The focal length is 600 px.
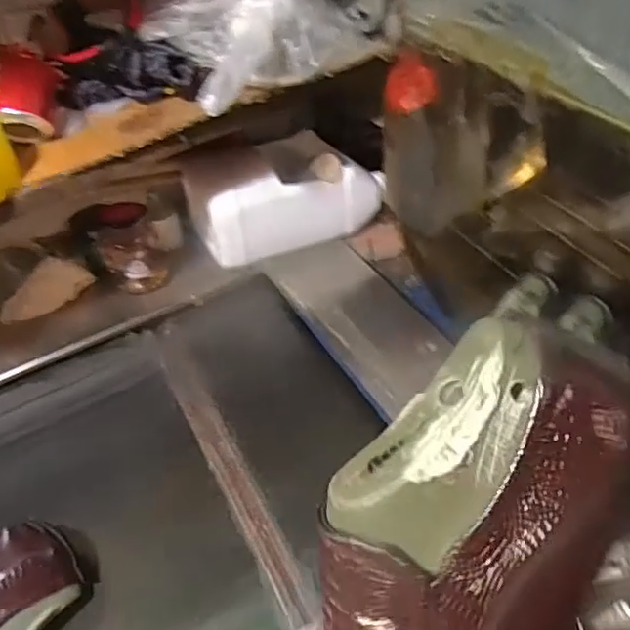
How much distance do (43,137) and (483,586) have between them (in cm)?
66.0

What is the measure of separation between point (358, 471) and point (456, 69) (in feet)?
1.910

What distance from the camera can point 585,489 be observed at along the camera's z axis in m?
0.231

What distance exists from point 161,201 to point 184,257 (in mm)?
97

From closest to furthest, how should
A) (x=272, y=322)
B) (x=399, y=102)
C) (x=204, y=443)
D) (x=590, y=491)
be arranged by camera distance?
(x=590, y=491), (x=204, y=443), (x=399, y=102), (x=272, y=322)

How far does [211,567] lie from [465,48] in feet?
2.121

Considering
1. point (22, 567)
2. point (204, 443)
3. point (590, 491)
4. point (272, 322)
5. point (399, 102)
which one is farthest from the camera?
point (272, 322)

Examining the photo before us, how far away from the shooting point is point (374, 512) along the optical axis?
0.783 ft

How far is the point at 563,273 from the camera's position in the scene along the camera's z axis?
2.563 feet

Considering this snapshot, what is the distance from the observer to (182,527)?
0.700 meters

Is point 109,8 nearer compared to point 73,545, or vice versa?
point 73,545

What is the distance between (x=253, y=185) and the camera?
0.839 meters

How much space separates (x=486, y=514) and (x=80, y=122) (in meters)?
0.660

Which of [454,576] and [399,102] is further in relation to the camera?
[399,102]

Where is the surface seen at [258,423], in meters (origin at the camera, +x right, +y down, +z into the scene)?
(-0.080, 0.153, 0.847)

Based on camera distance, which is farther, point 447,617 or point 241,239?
point 241,239

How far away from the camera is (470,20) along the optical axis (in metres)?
0.638

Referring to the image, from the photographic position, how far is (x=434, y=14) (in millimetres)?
673

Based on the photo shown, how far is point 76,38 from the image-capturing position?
73.5 centimetres

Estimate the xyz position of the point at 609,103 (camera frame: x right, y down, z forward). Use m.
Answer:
(0.265, -0.191, 0.538)

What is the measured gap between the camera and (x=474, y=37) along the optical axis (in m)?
0.646

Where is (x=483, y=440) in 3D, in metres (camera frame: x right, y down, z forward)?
(0.067, 0.049, 0.237)

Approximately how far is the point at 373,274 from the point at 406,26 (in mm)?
343
